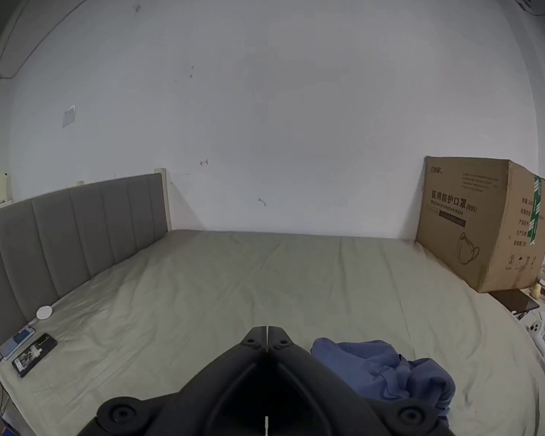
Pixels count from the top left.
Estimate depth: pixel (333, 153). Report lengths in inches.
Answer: 40.5 inches.
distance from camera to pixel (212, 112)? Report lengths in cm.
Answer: 104.9 centimeters.
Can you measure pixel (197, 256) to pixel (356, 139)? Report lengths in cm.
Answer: 94.1 centimeters.
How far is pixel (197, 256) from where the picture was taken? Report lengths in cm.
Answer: 81.7 centimeters.
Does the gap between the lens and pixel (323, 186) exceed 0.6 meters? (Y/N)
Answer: Y.
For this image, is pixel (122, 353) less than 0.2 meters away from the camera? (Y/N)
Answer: N.
